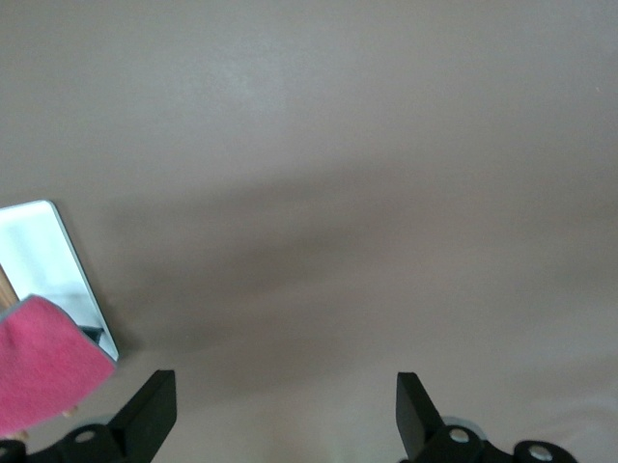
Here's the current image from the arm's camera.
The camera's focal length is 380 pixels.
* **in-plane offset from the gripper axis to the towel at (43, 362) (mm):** 275 to the left, 92 down
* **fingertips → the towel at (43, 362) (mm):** 365
